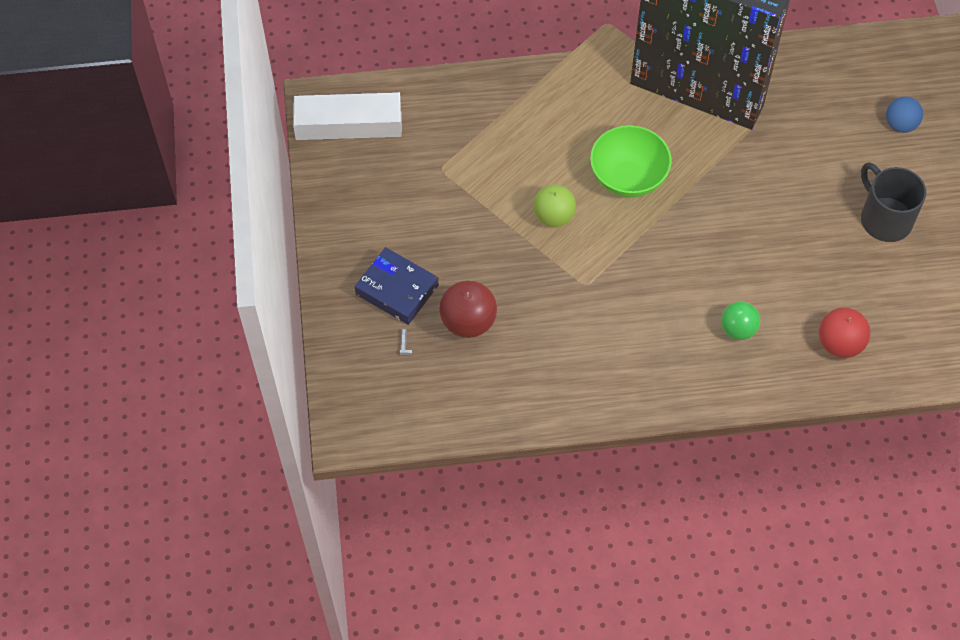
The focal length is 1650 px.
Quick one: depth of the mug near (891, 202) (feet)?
8.3
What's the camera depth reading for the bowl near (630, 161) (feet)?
8.4
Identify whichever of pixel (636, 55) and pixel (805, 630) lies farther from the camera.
pixel (805, 630)
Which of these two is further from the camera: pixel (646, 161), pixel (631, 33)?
pixel (631, 33)
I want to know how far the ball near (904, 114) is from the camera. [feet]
8.4
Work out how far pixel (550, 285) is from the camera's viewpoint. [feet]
8.1
